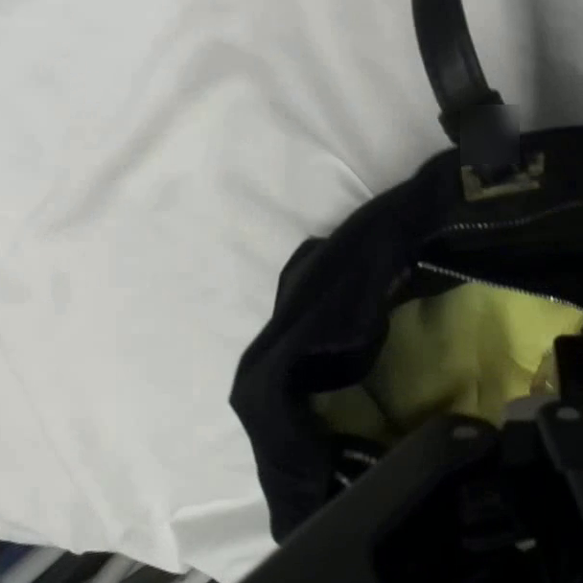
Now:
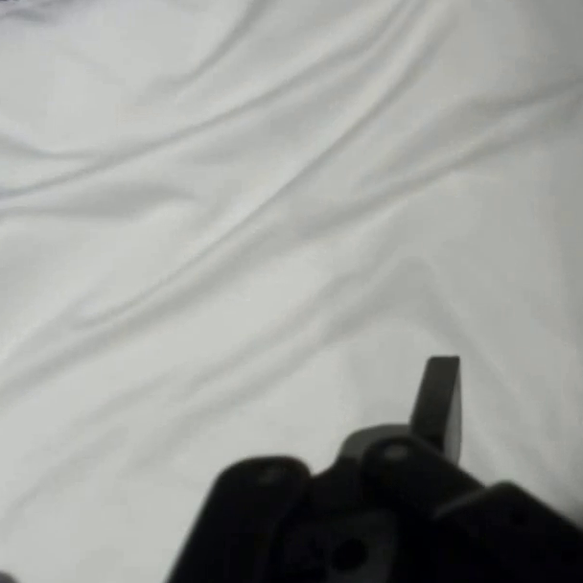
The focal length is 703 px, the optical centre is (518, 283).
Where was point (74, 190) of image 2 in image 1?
out of view
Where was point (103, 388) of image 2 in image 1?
out of view
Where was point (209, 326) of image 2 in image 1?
out of view
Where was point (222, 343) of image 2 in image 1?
out of view
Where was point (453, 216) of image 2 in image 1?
out of view
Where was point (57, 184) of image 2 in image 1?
out of view
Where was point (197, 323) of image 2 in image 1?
out of view
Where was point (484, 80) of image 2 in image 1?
out of view
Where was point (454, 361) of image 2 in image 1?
on the gripper
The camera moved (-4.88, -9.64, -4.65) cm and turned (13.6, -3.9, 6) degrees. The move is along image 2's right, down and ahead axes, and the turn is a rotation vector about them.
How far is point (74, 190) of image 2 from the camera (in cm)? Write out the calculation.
Same point in image 1: out of view, so can't triangulate
Depth by eye ≈ 37.9 cm
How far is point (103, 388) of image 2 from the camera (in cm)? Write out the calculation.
Same point in image 1: out of view, so can't triangulate
Depth by eye ≈ 41.6 cm
